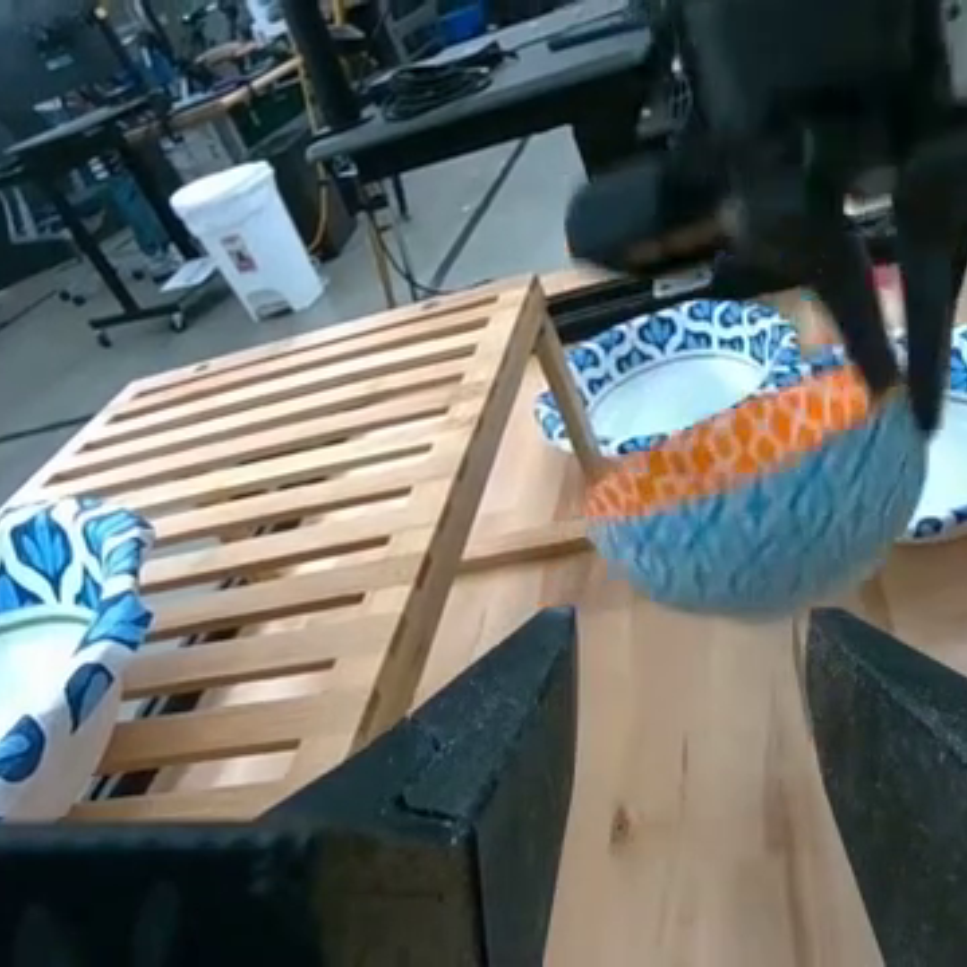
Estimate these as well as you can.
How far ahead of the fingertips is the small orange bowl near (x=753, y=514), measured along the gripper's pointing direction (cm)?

around 13.5 centimetres

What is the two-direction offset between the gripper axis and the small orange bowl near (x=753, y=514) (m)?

0.029 metres to the right, 0.035 metres down

